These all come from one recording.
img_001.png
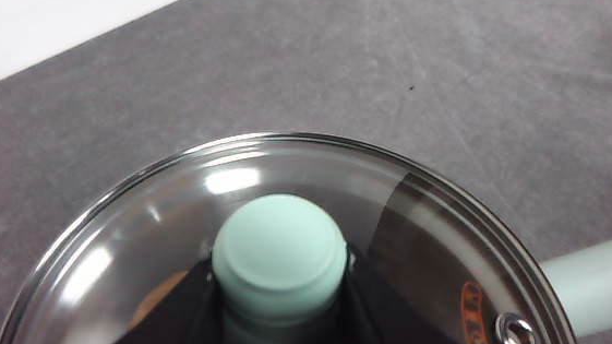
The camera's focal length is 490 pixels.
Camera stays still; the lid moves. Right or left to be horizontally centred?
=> Left
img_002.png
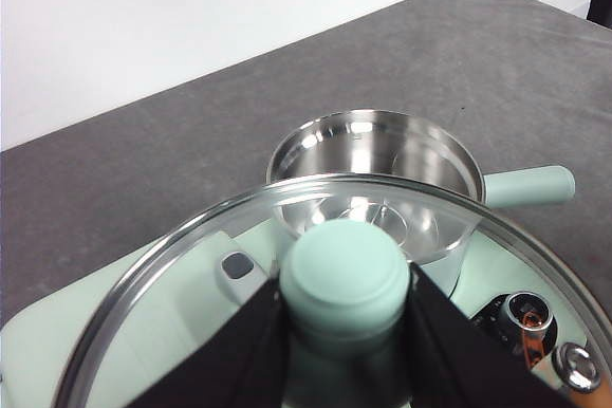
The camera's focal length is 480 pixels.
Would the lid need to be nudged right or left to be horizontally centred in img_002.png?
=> Right
